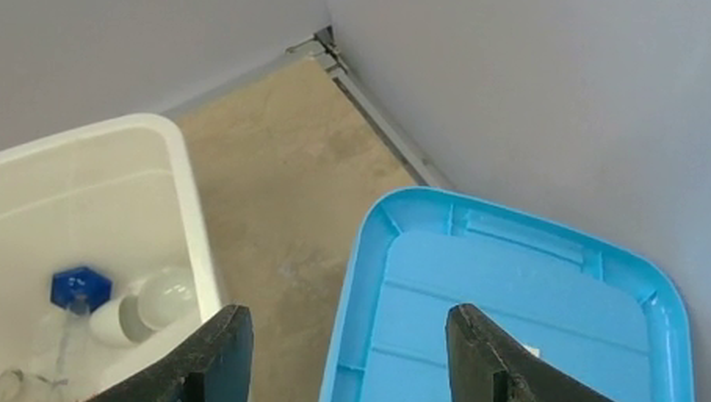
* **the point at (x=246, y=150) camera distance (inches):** 28.6
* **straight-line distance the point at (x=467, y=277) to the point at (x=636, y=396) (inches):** 5.1
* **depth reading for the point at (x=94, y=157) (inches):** 20.6
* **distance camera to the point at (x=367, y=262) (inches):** 16.0
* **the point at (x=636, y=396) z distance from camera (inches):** 16.2
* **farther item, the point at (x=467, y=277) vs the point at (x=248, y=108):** point at (x=248, y=108)
